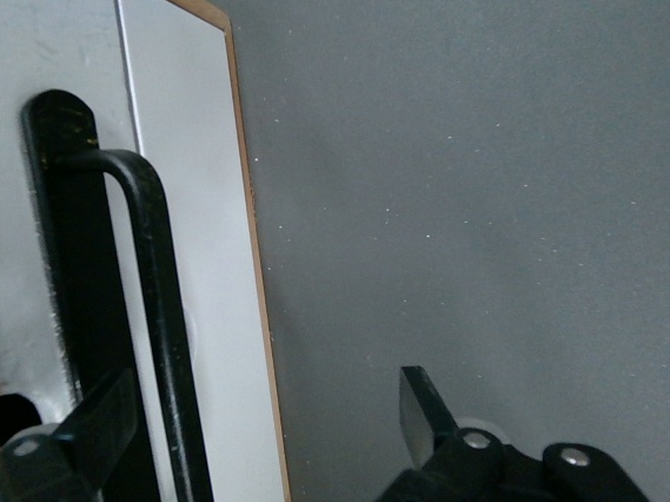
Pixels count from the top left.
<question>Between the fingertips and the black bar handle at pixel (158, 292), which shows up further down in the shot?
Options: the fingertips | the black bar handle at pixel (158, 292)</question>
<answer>the fingertips</answer>
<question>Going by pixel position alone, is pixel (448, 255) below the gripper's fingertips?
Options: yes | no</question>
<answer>no</answer>
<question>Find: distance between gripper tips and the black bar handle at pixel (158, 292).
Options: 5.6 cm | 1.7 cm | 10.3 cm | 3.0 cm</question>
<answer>5.6 cm</answer>
